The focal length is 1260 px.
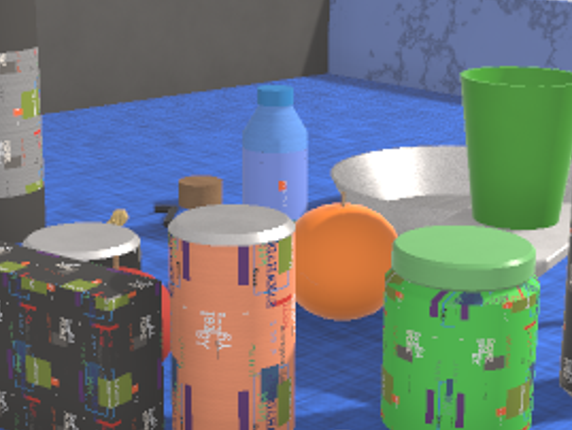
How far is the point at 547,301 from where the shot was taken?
901 mm

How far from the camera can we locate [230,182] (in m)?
1.24

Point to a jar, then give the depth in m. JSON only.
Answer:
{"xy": [460, 339], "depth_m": 0.640}

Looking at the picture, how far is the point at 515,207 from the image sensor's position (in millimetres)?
794

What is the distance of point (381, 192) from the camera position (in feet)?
3.78

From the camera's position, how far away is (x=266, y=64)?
180.2 centimetres

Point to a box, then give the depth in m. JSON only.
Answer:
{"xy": [24, 341], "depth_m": 0.666}

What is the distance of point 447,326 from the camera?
63.9cm

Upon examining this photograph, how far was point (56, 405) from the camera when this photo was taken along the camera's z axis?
662mm

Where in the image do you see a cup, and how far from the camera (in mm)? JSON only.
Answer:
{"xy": [519, 141], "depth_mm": 777}

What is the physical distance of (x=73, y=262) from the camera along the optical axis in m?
0.68

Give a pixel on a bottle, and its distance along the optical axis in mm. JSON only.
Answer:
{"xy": [275, 154], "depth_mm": 1032}
